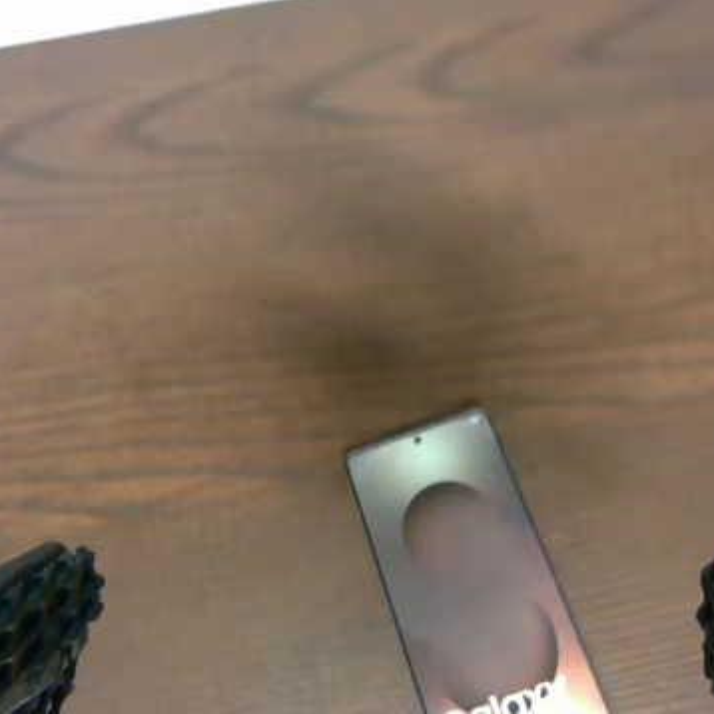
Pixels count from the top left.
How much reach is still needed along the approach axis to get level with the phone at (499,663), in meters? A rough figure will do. around 0.13 m
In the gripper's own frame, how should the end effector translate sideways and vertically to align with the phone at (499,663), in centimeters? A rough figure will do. right 4 cm and down 17 cm
